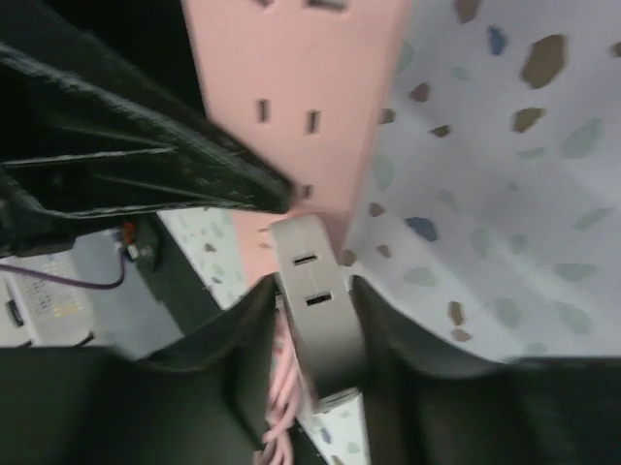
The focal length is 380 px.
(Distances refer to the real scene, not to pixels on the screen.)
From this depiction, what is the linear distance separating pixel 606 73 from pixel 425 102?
0.227ft

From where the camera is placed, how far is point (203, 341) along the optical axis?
3.30 inches

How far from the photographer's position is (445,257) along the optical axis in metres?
0.19

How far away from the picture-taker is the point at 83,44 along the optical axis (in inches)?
3.28

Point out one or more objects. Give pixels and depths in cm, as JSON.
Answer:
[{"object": "plug", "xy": [308, 257], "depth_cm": 11.4}]

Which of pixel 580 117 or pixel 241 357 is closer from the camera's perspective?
pixel 241 357

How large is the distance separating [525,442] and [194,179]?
105 millimetres

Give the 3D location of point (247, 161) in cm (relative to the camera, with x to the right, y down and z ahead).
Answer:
(-1.9, -2.1, 10.4)

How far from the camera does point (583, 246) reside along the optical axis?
0.15 metres

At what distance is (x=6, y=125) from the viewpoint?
0.326 ft

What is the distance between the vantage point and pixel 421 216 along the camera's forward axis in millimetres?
197

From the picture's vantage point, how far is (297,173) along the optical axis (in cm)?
11.0

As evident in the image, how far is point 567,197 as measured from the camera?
149 millimetres

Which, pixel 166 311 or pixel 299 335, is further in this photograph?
pixel 166 311

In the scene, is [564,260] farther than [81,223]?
No

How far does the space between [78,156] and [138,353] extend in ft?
2.02

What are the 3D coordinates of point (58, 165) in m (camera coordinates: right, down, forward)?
(-0.079, -0.022, 0.115)

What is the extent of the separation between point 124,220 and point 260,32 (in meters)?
0.46
